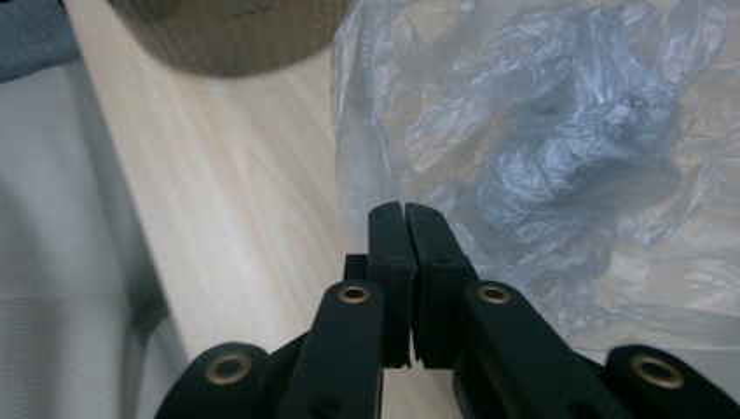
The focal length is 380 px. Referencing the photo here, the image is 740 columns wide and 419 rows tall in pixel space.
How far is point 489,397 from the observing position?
67 mm

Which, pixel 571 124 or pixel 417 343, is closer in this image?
pixel 417 343

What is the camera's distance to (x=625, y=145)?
0.195 meters

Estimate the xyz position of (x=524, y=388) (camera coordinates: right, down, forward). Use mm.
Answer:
(21, 24, 51)

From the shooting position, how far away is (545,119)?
0.197 metres

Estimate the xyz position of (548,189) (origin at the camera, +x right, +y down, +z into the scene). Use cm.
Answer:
(8.9, -1.0, 18.8)

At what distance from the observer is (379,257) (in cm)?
8.2

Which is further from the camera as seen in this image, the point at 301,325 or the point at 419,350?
the point at 301,325

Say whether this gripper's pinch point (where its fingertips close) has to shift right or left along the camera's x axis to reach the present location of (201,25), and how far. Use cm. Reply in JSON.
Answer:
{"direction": "left", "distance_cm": 10.1}

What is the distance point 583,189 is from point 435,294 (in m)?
0.148

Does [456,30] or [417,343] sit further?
[456,30]

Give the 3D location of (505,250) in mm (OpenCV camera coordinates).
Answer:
(65, 20, 181)

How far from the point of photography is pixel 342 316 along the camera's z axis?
6.6 centimetres

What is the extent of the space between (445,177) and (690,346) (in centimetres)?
13.4

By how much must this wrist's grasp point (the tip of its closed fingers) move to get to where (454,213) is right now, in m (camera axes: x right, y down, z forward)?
(0.033, -0.004, 0.076)

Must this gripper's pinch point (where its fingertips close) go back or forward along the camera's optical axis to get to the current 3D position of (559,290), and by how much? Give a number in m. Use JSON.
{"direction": "forward", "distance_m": 0.065}

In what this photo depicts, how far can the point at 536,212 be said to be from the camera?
0.608 feet

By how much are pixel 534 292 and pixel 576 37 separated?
140 mm

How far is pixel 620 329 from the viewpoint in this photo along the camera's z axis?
174 mm

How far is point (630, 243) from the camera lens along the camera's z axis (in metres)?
0.187

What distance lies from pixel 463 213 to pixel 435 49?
0.295 feet

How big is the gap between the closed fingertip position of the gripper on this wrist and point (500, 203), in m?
0.093

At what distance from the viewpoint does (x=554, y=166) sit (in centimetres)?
19.0

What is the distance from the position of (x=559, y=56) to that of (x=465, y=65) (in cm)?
5.1
